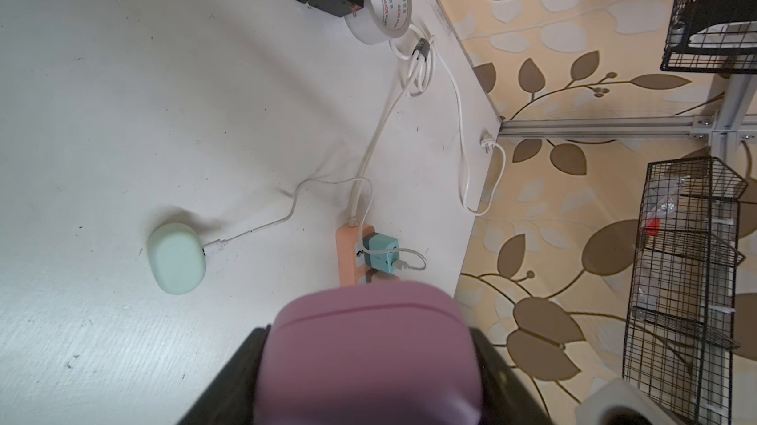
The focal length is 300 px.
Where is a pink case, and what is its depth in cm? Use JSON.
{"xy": [369, 367], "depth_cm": 6.6}
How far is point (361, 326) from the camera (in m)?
0.072
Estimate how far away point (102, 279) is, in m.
0.243
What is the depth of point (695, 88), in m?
0.550
